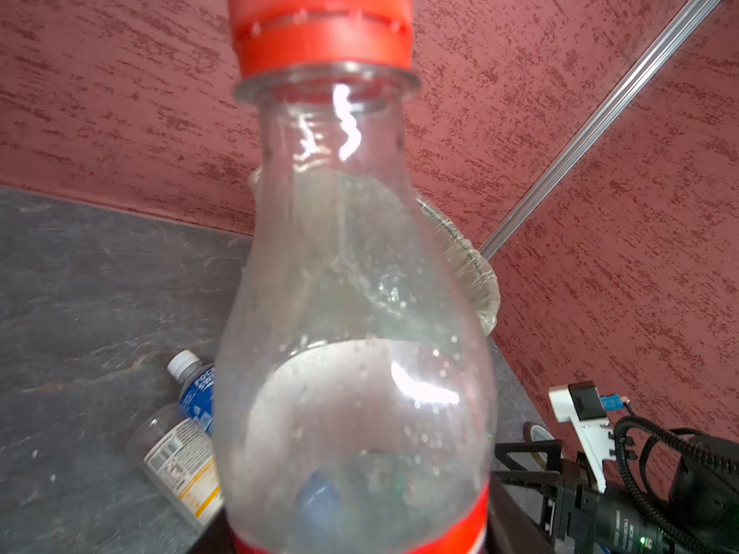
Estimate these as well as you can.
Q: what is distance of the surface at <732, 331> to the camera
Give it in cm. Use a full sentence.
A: In camera coordinates, the surface at <732, 331> has a depth of 55.9 centimetres.
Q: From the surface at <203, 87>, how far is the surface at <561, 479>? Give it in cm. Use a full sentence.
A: Measured point to point, the surface at <203, 87> and the surface at <561, 479> are 64.5 centimetres apart.
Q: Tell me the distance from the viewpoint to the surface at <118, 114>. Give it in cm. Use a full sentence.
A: Relative to the camera, the surface at <118, 114> sits at a depth of 46.2 centimetres.
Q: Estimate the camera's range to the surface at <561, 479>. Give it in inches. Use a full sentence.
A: From the viewpoint of this photo, the surface at <561, 479> is 11.5 inches away.
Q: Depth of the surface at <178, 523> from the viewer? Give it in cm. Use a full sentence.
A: Along the camera's viewing axis, the surface at <178, 523> is 31.7 centimetres out.
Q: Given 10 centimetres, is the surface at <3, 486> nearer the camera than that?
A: nope
